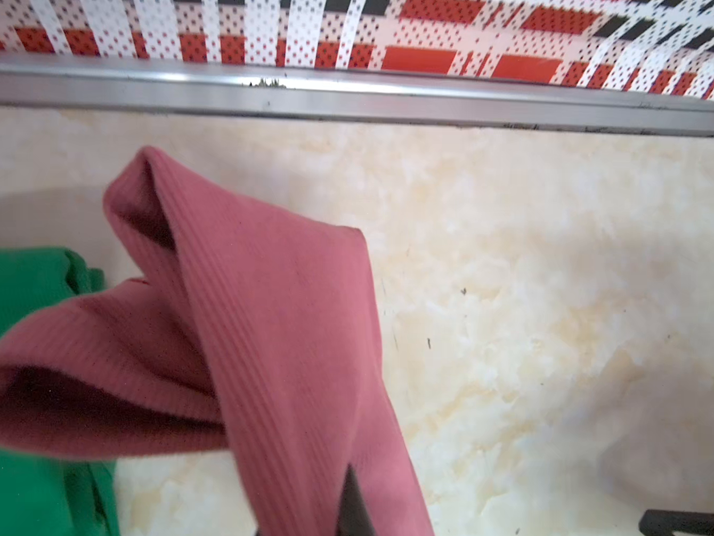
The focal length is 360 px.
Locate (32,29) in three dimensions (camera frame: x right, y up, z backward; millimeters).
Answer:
(-230, 158, -232)

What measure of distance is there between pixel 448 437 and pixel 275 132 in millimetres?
235

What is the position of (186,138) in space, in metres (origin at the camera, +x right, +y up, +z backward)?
(-0.120, 0.084, -0.241)

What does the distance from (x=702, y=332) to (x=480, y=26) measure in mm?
309

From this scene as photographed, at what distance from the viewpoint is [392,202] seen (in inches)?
11.09

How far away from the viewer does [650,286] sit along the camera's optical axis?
1.114ft

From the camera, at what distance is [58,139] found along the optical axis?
21.4cm

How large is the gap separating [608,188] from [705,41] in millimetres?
183

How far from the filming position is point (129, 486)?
0.181 m

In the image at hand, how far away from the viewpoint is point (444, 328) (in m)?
0.268

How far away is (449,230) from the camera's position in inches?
11.46

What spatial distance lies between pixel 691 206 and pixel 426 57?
282 millimetres

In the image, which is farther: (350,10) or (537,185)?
(537,185)

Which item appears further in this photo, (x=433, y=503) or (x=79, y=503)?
(x=433, y=503)

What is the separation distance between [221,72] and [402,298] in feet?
0.725

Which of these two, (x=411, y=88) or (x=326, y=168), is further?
(x=411, y=88)

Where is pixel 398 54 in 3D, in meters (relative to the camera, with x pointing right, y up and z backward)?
(0.034, 0.177, -0.334)

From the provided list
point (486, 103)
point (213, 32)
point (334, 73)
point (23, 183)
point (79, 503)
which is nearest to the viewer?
point (79, 503)

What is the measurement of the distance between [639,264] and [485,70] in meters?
0.214

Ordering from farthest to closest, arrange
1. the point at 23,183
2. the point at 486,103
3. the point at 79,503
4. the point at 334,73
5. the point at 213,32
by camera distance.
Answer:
the point at 486,103 → the point at 334,73 → the point at 213,32 → the point at 23,183 → the point at 79,503

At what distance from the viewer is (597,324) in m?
0.312

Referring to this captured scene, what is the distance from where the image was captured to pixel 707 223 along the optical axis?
383 millimetres

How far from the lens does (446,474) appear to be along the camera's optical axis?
0.241m
